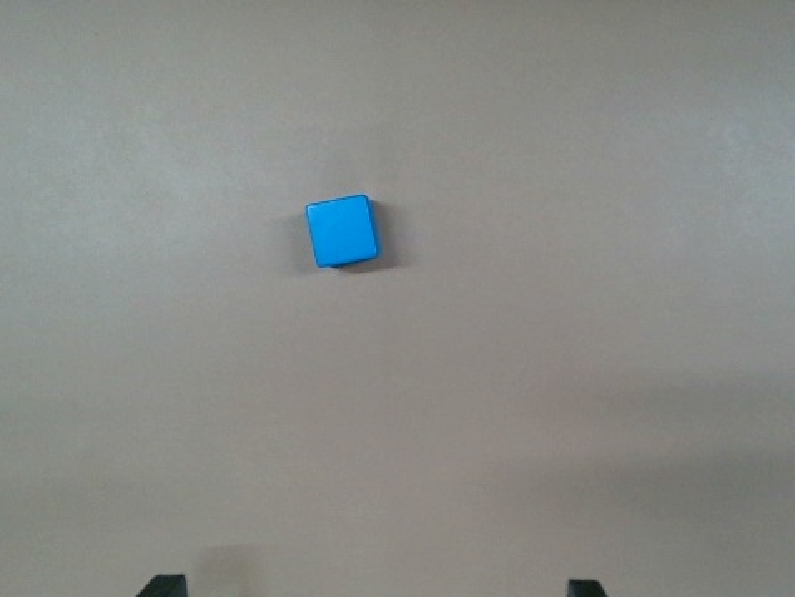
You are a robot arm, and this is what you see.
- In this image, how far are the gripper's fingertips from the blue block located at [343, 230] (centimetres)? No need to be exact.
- 38 cm in a straight line.
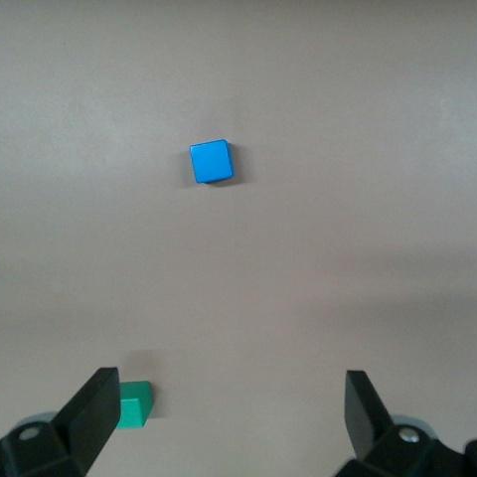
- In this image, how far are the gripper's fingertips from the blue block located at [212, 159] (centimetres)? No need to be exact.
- 38 cm in a straight line.
